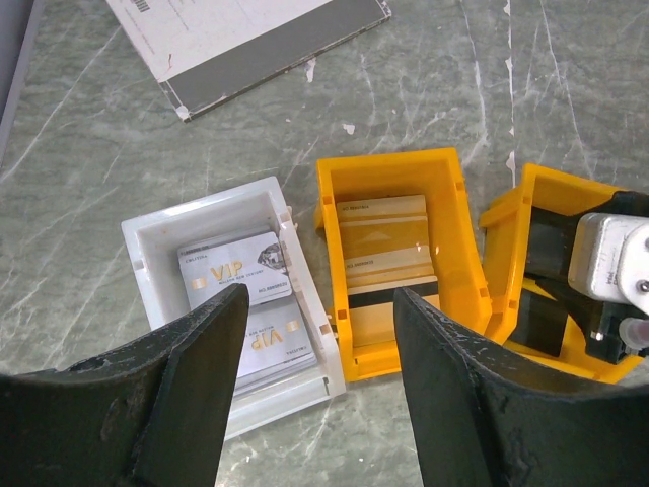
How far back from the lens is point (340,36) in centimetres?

Roughly 42.5 cm.

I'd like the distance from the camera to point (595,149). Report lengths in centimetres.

Roughly 43.8 cm.

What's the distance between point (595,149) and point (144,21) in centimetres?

Roughly 50.0 cm.

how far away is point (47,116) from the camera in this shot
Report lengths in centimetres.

Roughly 37.9 cm.

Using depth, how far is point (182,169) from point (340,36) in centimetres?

Roughly 22.1 cm.

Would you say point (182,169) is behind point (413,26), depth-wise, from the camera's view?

Nope.

